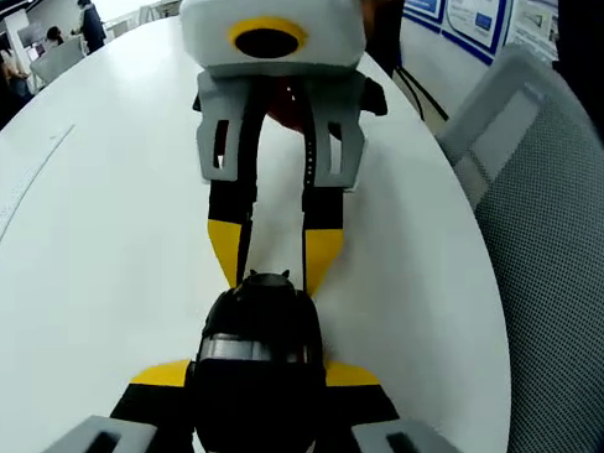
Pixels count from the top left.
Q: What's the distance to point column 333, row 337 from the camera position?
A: Approximately 15.2 centimetres.
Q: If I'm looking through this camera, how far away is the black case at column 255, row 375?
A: Approximately 6.6 centimetres.
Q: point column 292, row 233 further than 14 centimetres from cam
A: Yes.
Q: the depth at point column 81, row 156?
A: Approximately 25.0 centimetres.
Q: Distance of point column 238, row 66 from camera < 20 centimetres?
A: Yes.
